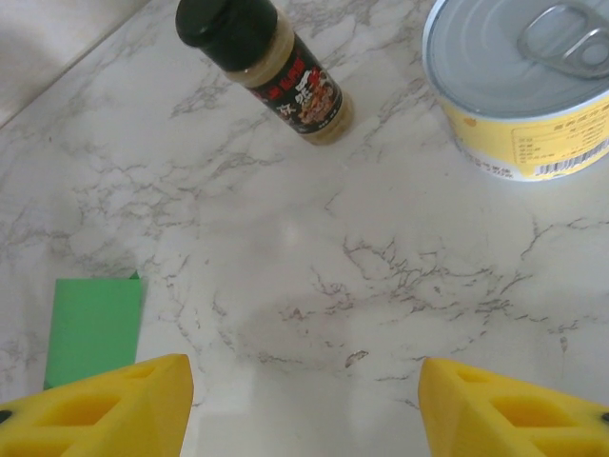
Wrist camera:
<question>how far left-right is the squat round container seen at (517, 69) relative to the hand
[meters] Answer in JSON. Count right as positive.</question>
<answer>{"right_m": 0.070}</answer>
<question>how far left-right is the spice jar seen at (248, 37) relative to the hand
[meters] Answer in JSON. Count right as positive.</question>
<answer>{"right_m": -0.025}</answer>
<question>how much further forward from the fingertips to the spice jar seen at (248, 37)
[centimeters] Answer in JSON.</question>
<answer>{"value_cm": 10.8}</answer>
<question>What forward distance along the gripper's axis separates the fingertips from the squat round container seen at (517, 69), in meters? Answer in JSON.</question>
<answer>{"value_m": 0.067}</answer>
